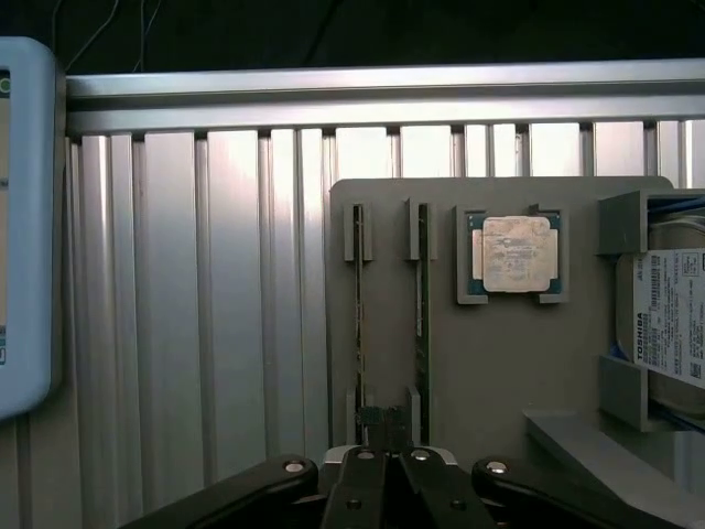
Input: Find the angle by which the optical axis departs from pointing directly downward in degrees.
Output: 1
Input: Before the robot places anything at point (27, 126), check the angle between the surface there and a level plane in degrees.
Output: 4
